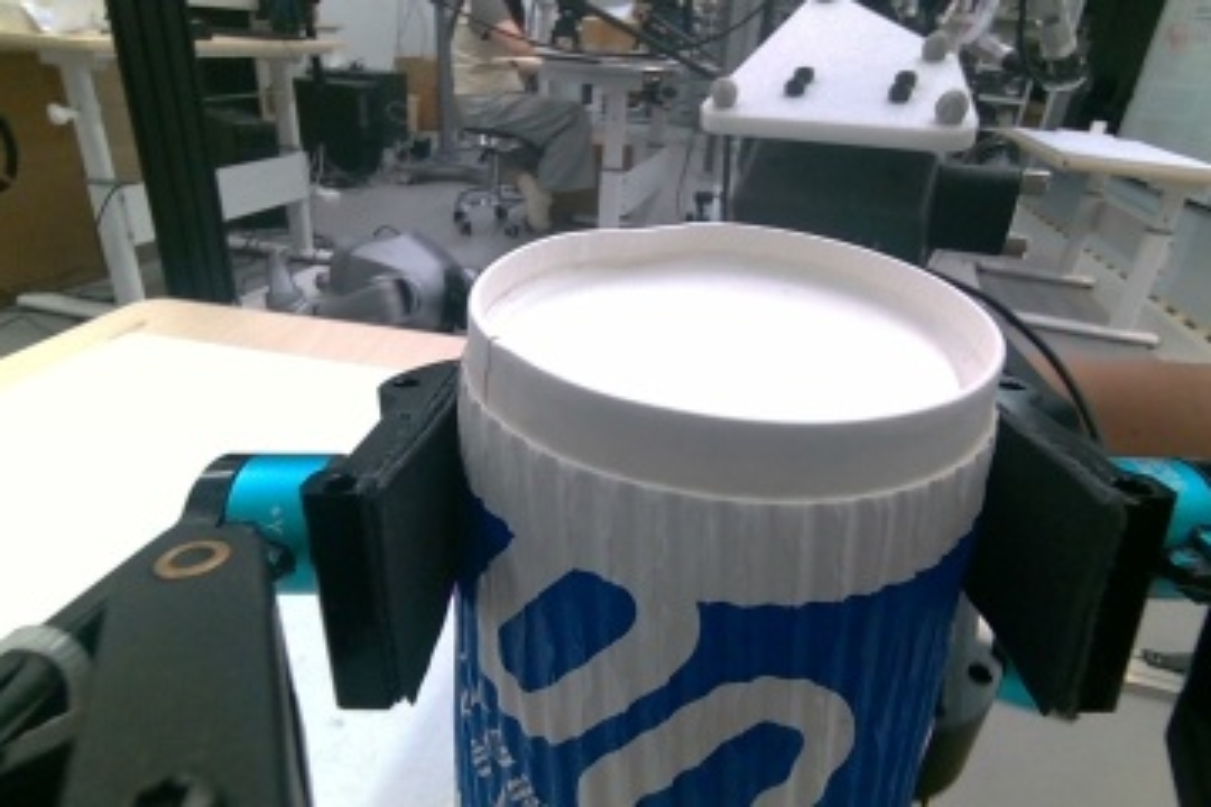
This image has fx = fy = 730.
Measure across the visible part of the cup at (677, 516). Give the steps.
Real size ≈ 5.2 cm
Endpoints: (491, 514), (972, 520)
Size in pixels = √((972 − 491)² + (520 − 514)²) = 481 px
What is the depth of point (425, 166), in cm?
423.7
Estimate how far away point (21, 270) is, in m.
2.08
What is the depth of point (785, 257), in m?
0.12
